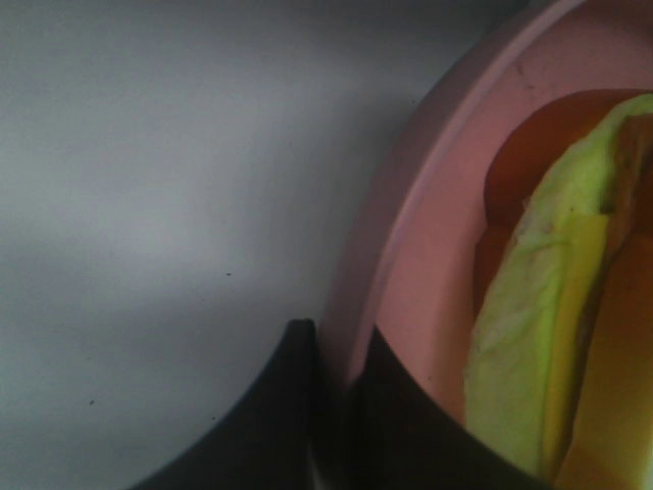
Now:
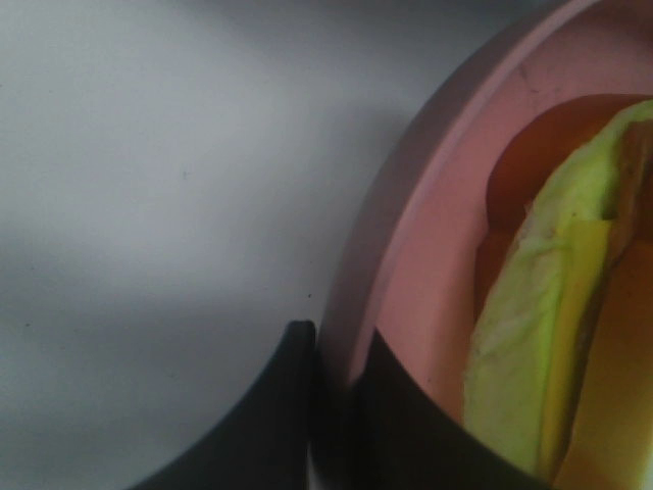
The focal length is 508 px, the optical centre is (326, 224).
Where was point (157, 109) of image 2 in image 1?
out of view
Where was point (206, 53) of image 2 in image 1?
out of view
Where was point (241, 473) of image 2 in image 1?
on the gripper
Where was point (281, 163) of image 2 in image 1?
[20, 230]
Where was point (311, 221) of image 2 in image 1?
[81, 302]
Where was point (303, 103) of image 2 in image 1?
[50, 147]
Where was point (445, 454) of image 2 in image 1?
on the gripper
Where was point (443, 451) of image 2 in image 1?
on the gripper
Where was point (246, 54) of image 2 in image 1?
out of view
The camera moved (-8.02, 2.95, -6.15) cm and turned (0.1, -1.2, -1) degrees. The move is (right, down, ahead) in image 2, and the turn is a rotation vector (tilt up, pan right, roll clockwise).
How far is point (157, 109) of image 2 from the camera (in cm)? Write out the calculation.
Same point in image 1: out of view, so can't triangulate
Depth by eye ≈ 20.9 cm
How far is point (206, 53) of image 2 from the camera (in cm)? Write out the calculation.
Same point in image 1: out of view, so can't triangulate
Depth by eye ≈ 21.5 cm
